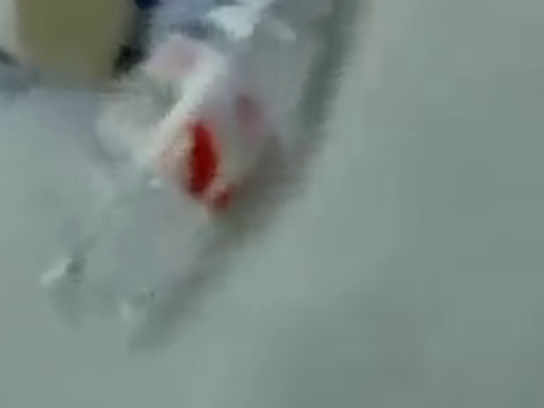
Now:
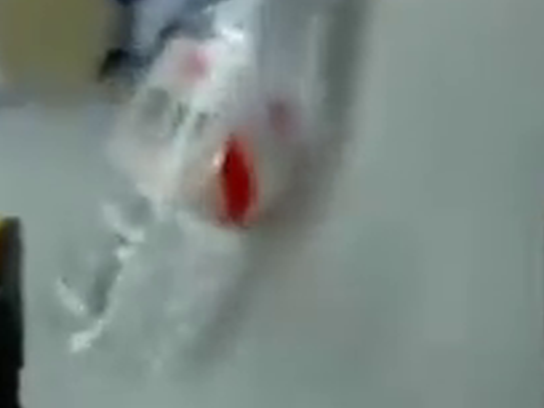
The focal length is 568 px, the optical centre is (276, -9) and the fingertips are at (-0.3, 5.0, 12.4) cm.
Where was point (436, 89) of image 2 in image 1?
[407, 104]
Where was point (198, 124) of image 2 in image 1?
[177, 108]
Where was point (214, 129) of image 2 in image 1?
[189, 114]
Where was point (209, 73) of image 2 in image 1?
[193, 67]
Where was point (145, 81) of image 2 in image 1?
[142, 71]
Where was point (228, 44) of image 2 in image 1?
[214, 45]
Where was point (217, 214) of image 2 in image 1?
[183, 187]
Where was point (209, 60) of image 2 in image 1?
[195, 57]
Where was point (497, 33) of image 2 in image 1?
[473, 56]
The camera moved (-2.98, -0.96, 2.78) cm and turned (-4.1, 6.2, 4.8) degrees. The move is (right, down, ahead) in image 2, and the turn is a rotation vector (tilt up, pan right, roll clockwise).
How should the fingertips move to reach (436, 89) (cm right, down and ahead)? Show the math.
Same point in image 1: (407, 104)
Lens distortion: small
Without the rotation = (407, 104) rotated by (4.1, -6.2, -4.8) degrees = (350, 52)
Shift in x = 350 − 436 = -86 px
Pixels from centre = 350 − 276 = 74 px
Depth = (focal length × move right − pixels from centre × move ahead) ÷ shift = (568 × (-2.98) − 74 × 2.78) ÷ (-86) = (-1692.64 − 205.72) ÷ (-86) = -1898.36 ÷ (-86) = 22.1 cm
Right of the camera ≈ 6.5 cm
Down from the camera ≈ 4.0 cm
Offset = (right, down, depth) − fingertips = (6.5, 4.0, 22.1) − (-0.3, 5.0, 12.4) = (6.8, -1.0, 9.7) cm
Between the fingers? no
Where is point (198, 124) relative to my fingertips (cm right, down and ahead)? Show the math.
Same point in image 1: (177, 108)
Lens distortion: small
Without the rotation = (177, 108) rotated by (4.1, -6.2, -4.8) degrees = (123, 79)
Shift in x = 123 − 198 = -75 px
Pixels from centre = 123 − 276 = -153 px
Depth = (focal length × move right − pixels from centre × move ahead) ÷ shift = (568 × (-2.98) − (-153) × 2.78) ÷ (-75) = (-1692.64 − (-425.34)) ÷ (-75) = -1267.3 ÷ (-75) = 16.9 cm
Right of the camera = (x − centre x) × depth ÷ focal length = (198 − 276) × 16.9 ÷ 568 = -2.3 cm
Down from the camera = (y − centre y) × depth ÷ focal length = (124 − (-9)) × 16.9 ÷ 568 = 4.0 cm
Offset = (right, down, depth) − fingertips = (-2.3, 4.0, 16.9) − (-0.3, 5.0, 12.4) = (-2.0, -1.0, 4.5) cm
Between the fingers? no
